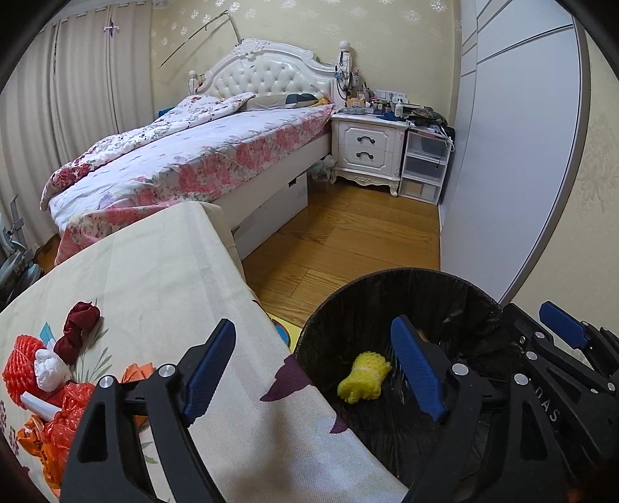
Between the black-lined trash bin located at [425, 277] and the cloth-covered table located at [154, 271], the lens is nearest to the cloth-covered table.
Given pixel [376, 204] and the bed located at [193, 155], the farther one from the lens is pixel [376, 204].
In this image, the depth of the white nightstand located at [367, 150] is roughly 1502 millimeters.
